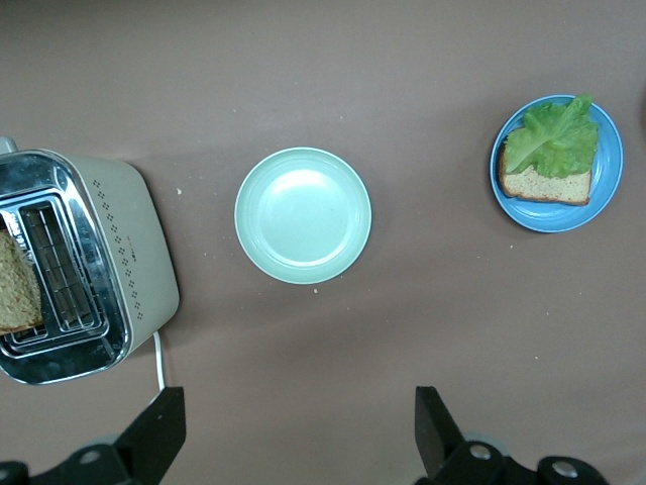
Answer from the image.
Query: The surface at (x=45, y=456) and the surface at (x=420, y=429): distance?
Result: About 29.5 inches
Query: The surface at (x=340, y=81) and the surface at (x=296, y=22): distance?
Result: About 4.0 inches
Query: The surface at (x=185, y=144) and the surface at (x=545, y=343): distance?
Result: About 25.3 inches
